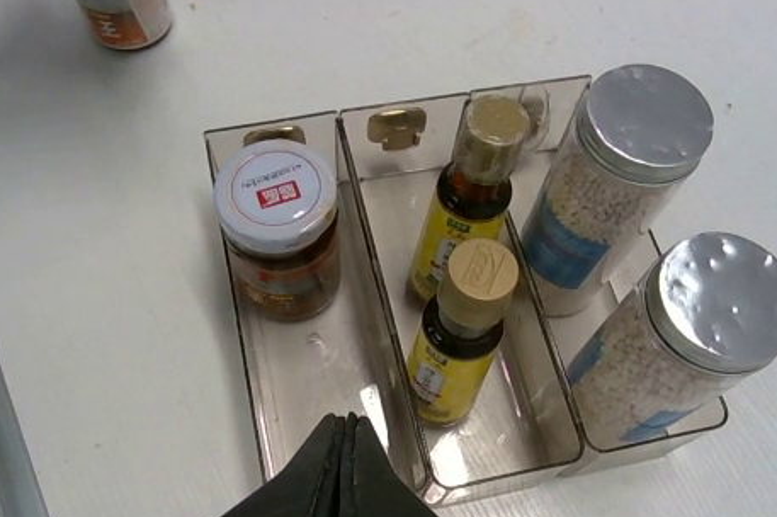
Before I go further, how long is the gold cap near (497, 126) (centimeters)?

3.8

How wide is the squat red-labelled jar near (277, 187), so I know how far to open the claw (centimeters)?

5.6

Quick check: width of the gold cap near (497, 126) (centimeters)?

2.7

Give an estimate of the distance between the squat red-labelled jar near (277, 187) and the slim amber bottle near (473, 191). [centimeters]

9.6

